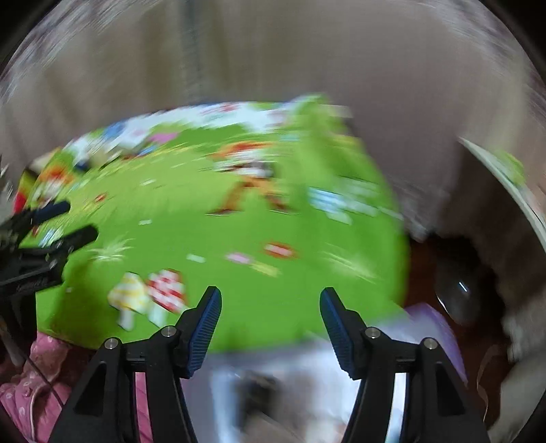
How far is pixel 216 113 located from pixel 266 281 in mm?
538

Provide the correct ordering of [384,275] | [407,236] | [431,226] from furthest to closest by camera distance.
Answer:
[407,236], [431,226], [384,275]

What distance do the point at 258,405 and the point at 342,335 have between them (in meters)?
0.16

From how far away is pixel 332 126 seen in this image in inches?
12.79

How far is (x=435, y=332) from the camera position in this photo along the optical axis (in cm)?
18.9

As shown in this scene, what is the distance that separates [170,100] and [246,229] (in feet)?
1.75

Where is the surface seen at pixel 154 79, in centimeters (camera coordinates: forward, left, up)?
(42.2, 33.8, 45.9)

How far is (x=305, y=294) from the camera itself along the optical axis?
0.739 ft

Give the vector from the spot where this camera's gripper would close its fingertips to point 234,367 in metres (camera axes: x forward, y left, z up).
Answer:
(0.063, 0.038, -0.107)

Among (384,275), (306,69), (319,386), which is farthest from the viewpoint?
(306,69)

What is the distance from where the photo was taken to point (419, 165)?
599mm

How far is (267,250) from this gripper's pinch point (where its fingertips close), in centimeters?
13.9

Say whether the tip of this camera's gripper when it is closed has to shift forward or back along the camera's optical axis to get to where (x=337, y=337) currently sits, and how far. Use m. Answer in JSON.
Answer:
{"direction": "back", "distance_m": 0.045}

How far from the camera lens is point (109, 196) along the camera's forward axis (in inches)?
13.70

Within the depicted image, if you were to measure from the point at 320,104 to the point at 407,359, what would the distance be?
0.47 meters

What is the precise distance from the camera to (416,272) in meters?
0.92

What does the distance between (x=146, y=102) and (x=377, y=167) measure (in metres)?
0.81

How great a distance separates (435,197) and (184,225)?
3.248 ft

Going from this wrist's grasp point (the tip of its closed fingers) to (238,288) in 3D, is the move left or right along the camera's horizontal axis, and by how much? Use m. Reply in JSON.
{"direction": "left", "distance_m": 0.036}

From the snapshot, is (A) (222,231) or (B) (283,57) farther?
(B) (283,57)

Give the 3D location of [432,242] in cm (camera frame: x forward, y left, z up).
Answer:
(103.1, -103.1, -4.5)

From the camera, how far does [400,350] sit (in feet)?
0.20

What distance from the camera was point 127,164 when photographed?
1.433 ft

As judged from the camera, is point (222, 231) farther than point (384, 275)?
Yes

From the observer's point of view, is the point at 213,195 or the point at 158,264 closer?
the point at 158,264

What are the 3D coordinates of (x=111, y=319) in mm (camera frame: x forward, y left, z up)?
(192, 197, -106)

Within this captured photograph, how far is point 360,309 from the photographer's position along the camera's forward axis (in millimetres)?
213
